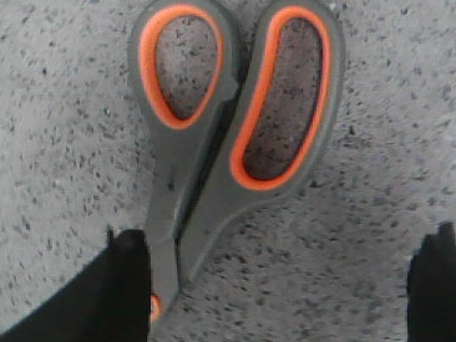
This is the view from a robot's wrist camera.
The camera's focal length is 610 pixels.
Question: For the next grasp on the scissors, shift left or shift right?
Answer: left

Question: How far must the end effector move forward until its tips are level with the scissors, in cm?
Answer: 9.3

